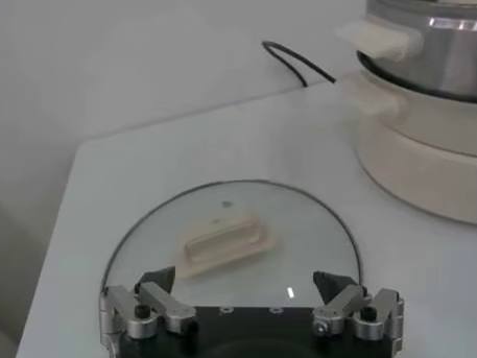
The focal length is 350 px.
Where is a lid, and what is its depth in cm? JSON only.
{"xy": [259, 235], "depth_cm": 35.8}
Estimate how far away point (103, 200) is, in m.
0.508
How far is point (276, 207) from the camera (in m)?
0.428
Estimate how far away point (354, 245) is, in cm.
36.1
